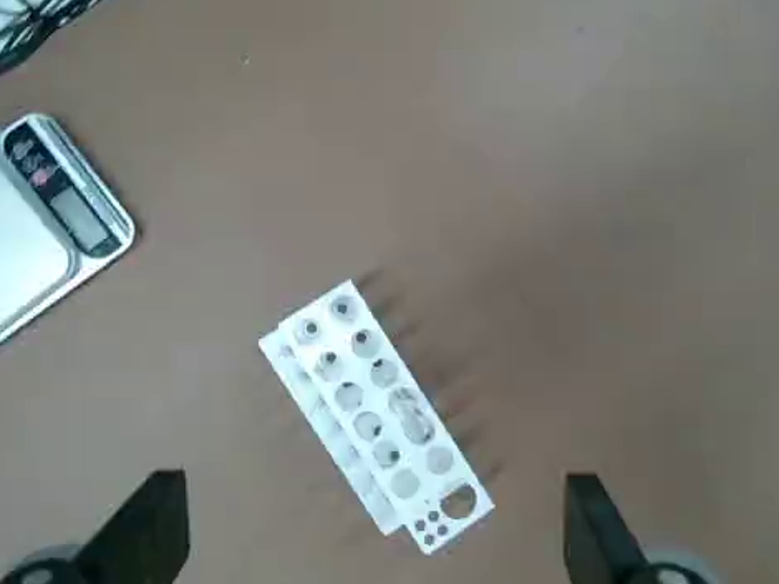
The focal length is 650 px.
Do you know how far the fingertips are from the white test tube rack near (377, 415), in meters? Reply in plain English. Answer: Straight-line range from the fingertips to the white test tube rack near (377, 415): 0.368 meters.
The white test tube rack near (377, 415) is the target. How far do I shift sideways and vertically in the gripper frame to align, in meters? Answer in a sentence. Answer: It's 0.028 meters to the left and 0.108 meters down in the gripper's frame.
